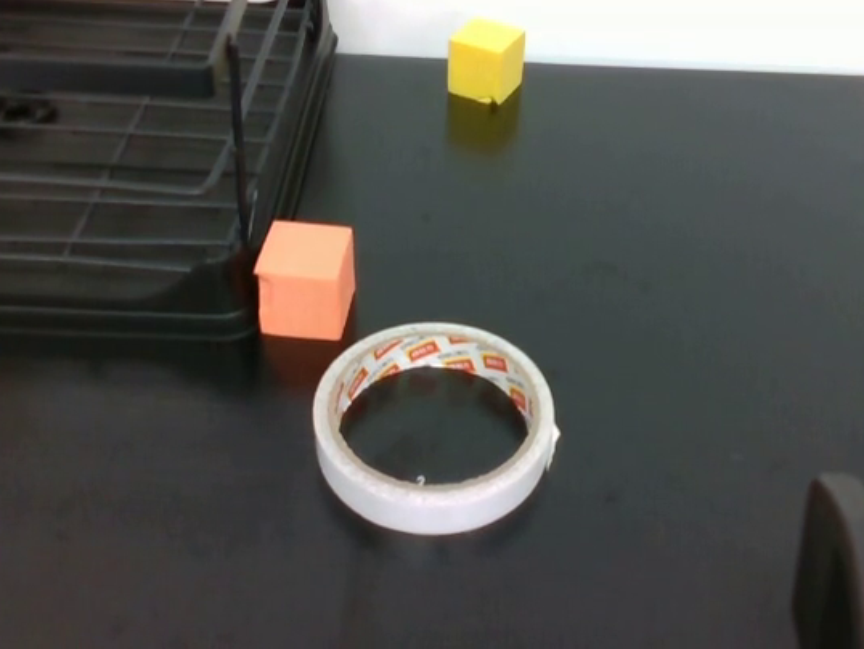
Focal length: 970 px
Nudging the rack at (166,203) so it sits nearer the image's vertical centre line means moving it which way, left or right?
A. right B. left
A
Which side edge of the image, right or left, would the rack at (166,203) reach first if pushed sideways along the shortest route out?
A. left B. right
A
